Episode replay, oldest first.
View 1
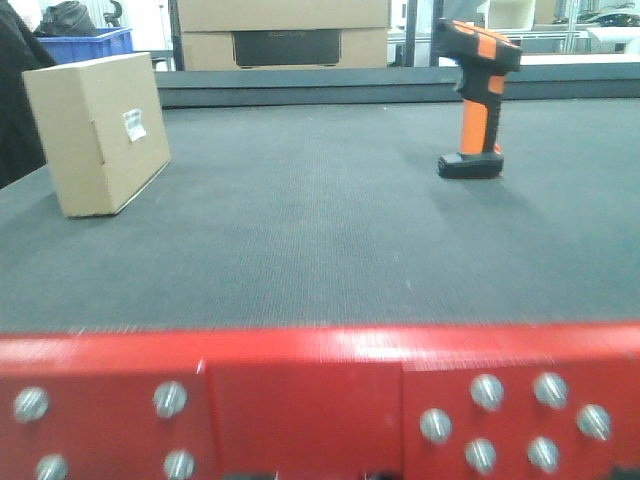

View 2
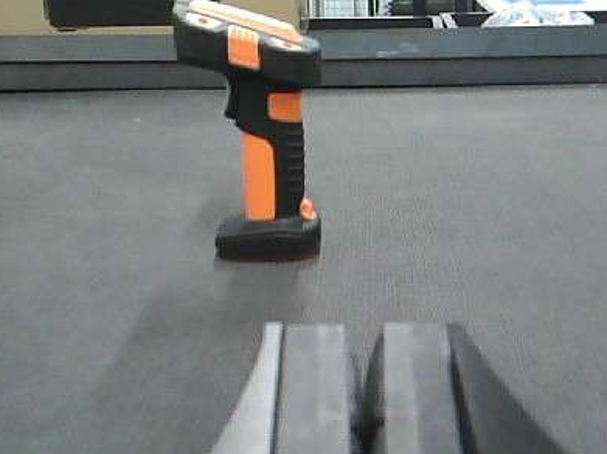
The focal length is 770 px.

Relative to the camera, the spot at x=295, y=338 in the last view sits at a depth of 11.4 cm.
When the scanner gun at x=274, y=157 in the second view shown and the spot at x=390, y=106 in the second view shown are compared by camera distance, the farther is the spot at x=390, y=106 in the second view shown.
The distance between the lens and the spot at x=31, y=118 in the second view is 97.2 cm.
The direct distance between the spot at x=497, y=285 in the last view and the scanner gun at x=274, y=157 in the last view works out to 16.8 cm.
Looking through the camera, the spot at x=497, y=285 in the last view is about 49.7 cm away.
